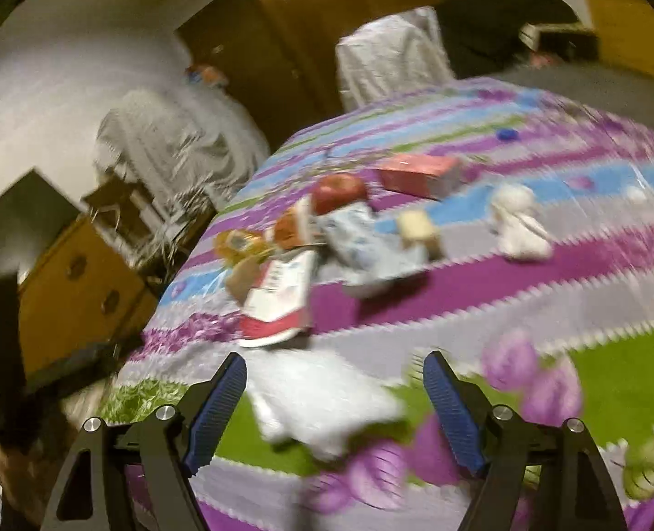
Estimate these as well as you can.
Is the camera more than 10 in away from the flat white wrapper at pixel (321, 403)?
no

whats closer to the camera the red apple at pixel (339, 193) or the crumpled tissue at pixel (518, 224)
That would be the crumpled tissue.

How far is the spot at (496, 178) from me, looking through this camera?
It's roughly 28.8 cm from the lens.

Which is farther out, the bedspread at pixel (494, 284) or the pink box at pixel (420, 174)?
I'd go with the pink box.

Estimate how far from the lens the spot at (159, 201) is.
134.1 cm from the camera.

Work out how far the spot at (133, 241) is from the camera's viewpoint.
The depth is 123.6 cm.

